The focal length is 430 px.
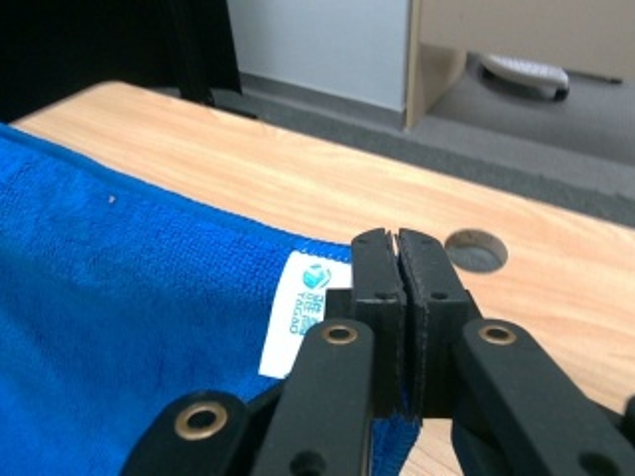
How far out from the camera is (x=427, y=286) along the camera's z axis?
0.079 meters

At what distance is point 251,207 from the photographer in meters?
0.395

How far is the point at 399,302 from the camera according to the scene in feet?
0.250

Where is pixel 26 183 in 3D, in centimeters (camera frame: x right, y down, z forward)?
(-11.7, -2.2, 18.4)

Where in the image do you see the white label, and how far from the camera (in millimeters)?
(298,314), 111 millimeters

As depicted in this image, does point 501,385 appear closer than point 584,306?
Yes

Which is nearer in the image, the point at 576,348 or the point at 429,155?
the point at 576,348

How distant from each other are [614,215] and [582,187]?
13.8 cm

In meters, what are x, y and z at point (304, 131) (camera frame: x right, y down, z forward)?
(-0.043, -0.394, 1.610)

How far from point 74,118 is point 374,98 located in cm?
121.9

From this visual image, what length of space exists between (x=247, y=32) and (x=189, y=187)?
1.557 meters

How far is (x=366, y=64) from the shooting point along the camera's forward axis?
1.523 metres

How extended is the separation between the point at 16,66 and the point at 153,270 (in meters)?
1.430

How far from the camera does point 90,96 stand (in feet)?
1.938

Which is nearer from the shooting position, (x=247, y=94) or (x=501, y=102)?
(x=501, y=102)

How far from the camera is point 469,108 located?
1647 mm

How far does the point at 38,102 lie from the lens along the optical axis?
52.72 inches

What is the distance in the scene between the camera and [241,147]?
47.1 cm
